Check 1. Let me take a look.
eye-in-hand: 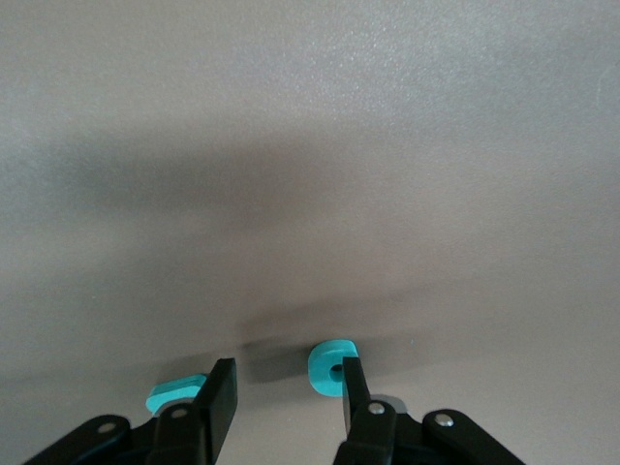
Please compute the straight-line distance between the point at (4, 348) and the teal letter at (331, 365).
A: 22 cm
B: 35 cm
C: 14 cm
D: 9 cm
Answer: C
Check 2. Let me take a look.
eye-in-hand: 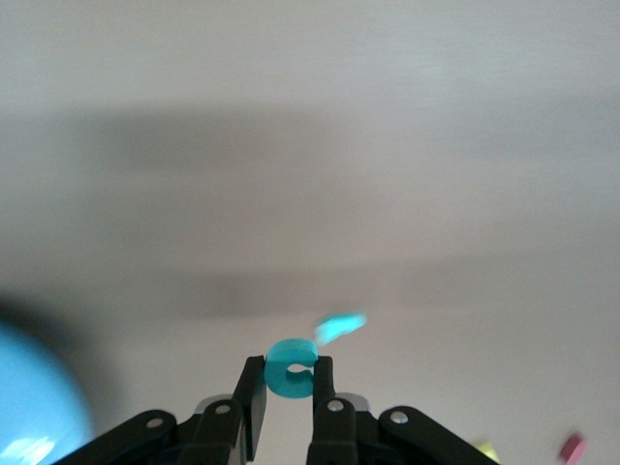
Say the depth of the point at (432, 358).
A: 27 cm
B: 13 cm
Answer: A
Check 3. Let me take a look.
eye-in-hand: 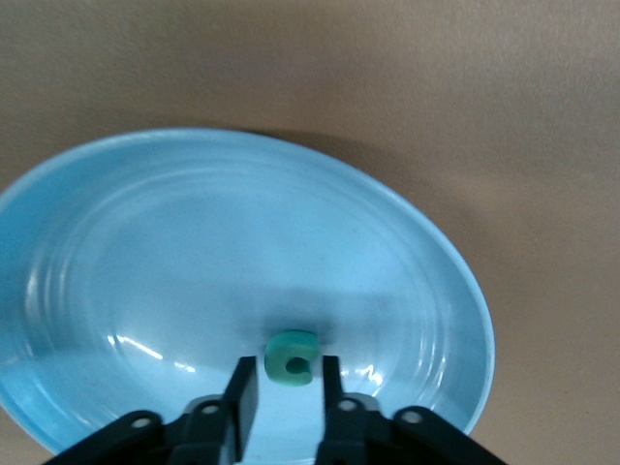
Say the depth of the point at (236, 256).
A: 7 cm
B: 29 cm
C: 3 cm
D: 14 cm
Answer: D
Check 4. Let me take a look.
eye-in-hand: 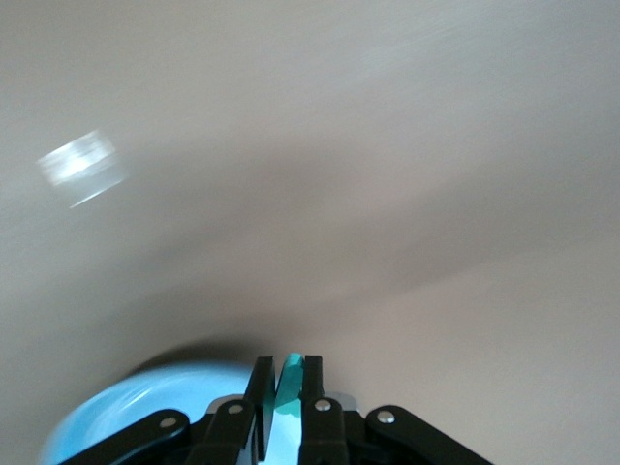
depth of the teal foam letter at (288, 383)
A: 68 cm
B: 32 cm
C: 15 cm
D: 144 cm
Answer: C
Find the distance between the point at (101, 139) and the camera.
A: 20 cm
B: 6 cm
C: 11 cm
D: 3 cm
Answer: A
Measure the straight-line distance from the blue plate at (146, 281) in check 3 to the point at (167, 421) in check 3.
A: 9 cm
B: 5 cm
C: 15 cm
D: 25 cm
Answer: A
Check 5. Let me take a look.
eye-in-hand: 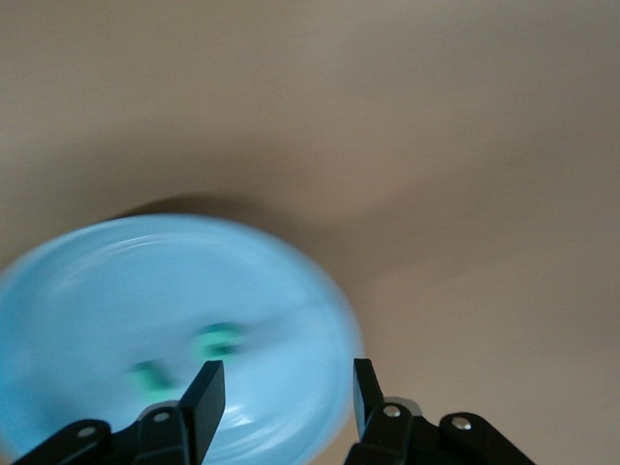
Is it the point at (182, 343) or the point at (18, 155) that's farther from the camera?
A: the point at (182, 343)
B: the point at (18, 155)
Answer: A
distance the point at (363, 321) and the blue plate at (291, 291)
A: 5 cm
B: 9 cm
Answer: A
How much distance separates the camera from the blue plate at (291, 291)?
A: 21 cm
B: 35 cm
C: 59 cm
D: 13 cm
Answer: A
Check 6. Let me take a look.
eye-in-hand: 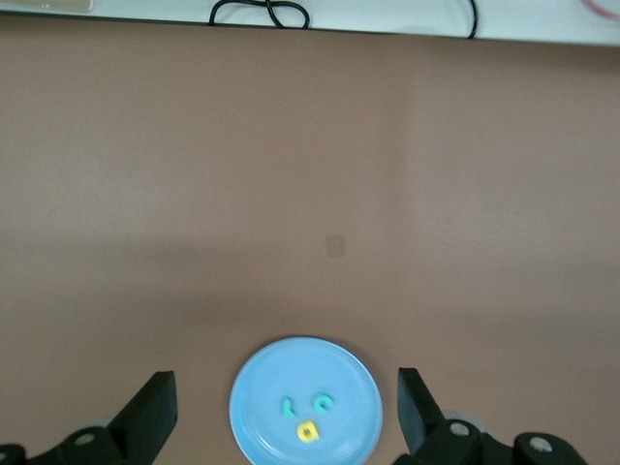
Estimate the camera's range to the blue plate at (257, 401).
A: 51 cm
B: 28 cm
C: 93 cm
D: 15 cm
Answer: A
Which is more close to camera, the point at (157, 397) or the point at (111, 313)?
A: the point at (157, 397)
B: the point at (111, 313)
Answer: A
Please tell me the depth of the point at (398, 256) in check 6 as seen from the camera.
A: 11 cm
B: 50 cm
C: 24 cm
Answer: B
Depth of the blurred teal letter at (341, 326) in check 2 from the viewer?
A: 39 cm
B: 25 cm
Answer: B
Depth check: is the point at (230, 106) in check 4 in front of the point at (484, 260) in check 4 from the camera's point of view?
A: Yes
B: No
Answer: A
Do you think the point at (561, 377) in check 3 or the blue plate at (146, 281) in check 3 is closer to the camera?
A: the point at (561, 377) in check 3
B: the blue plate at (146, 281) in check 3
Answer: B
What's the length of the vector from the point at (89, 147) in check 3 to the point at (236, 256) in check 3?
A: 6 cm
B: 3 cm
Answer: A
